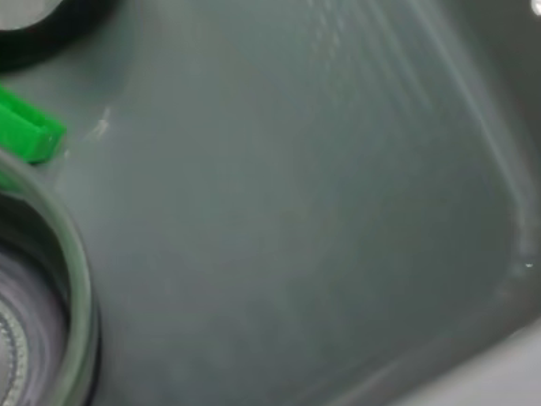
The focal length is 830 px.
In camera coordinates, the point at (484, 51) has a depth of 23.4cm.
Looking through the camera, the point at (521, 320) is about 21.2cm away.
Of the pair the point at (333, 127) and the point at (239, 394), the one farther out is the point at (333, 127).
The estimated depth of the point at (295, 388) from the camera is 19.7cm.
